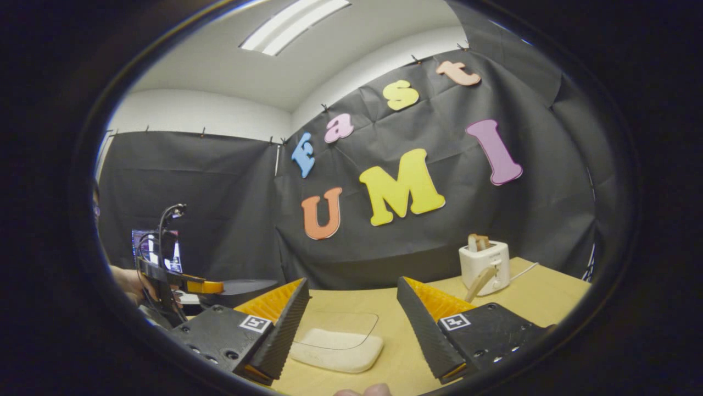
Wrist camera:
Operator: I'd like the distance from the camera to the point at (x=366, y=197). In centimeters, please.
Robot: It's about 92.4 centimeters away.
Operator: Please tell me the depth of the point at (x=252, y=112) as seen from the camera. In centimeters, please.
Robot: About 184.0 centimeters from the camera.
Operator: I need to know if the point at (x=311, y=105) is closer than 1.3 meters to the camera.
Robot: No.
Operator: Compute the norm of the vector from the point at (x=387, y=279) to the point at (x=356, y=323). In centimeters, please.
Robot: About 36.9 centimeters.
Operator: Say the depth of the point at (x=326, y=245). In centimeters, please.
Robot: Somewhere near 105.1 centimeters.
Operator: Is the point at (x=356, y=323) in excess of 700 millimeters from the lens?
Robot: No.
